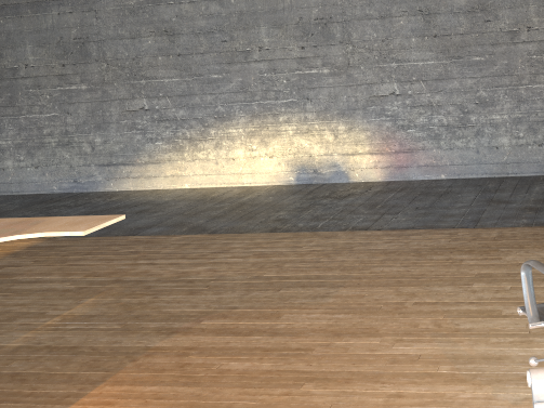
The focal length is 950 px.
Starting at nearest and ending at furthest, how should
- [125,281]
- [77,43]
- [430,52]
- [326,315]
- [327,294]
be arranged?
[326,315], [327,294], [125,281], [430,52], [77,43]

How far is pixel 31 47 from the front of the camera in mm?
11648

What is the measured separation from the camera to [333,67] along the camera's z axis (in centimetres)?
1044

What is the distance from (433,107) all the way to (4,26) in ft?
17.5

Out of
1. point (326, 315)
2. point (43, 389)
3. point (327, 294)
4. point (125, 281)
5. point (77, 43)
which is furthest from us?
point (77, 43)

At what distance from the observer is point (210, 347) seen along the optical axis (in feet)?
16.5

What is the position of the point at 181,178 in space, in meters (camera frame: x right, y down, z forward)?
(-1.05, -0.31, 11.29)

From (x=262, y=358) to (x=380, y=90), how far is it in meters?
6.00

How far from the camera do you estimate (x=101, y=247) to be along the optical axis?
7.87 meters

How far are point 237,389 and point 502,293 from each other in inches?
70.6

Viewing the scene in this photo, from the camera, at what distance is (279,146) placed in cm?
1082

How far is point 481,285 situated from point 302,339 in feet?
4.16

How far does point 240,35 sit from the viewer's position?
10.7 metres

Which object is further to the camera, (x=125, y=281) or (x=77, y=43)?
(x=77, y=43)

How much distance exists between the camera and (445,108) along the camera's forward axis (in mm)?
10111

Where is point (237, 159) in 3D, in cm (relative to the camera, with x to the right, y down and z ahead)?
(-39, -51, 1102)

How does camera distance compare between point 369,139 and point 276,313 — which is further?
point 369,139

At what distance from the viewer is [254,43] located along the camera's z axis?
10701 mm

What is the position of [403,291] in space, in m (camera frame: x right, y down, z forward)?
(0.77, 0.51, 5.69)

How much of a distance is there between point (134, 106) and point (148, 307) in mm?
5767

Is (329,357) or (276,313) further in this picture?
(276,313)

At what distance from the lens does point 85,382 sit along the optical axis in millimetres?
4708

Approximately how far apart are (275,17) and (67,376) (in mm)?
6478
